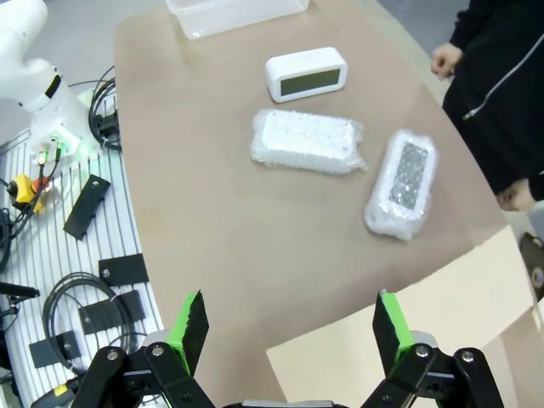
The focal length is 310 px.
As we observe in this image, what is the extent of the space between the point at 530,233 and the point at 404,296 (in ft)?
5.49

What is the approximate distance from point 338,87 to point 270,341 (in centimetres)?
44.3

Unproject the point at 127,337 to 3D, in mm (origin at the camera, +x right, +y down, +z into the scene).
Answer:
(-281, 248, 520)

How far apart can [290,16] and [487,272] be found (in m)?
0.64

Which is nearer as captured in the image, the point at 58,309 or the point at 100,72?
the point at 58,309

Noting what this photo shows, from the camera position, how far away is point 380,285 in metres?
0.42

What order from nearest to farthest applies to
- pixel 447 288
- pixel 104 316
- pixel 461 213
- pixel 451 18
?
pixel 447 288 → pixel 461 213 → pixel 104 316 → pixel 451 18

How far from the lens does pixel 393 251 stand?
43.5cm

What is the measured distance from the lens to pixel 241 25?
596 millimetres

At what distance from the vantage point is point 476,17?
0.48 m

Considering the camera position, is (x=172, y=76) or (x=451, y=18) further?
(x=451, y=18)

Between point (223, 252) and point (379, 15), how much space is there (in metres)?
2.25

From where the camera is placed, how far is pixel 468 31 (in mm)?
524

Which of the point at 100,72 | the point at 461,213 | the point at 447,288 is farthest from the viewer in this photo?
the point at 100,72

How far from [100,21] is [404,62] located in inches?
100.74

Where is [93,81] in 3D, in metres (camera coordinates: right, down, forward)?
(-1.207, -0.872, 1.705)

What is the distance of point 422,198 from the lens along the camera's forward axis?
40.8 cm

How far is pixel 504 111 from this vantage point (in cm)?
45.9

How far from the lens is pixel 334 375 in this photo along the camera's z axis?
0.28 m

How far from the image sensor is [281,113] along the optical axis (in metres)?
0.46

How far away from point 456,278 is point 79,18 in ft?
10.47

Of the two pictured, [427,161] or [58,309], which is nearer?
[427,161]

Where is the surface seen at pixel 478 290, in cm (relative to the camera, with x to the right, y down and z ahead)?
(24.3, 9.4, 29.6)
